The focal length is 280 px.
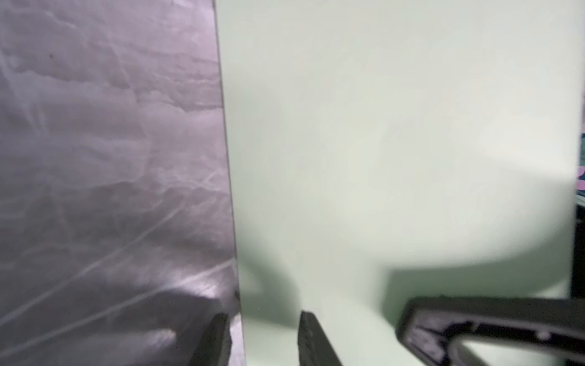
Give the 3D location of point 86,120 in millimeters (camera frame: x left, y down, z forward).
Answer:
(49, -14, 62)

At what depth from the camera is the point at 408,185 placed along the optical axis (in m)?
0.094

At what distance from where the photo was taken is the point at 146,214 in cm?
7.3

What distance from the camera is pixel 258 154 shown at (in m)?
0.087

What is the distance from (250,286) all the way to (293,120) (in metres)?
0.054

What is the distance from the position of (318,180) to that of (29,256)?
76mm

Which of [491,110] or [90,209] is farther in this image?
[491,110]

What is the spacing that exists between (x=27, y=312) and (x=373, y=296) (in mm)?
103

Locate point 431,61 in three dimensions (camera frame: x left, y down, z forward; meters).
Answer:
(-0.040, -0.033, 0.083)

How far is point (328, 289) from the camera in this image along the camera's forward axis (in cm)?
10.6

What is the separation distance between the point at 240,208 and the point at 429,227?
0.063 m

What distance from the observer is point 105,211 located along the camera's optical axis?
0.067 metres

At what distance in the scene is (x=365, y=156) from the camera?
0.299ft

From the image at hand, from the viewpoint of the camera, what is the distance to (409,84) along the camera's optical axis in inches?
3.34

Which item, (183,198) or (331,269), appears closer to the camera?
(183,198)

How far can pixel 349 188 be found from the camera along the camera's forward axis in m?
0.094

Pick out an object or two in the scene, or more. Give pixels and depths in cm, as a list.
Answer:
- paper (401, 89): 8.5 cm

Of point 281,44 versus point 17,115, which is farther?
point 281,44
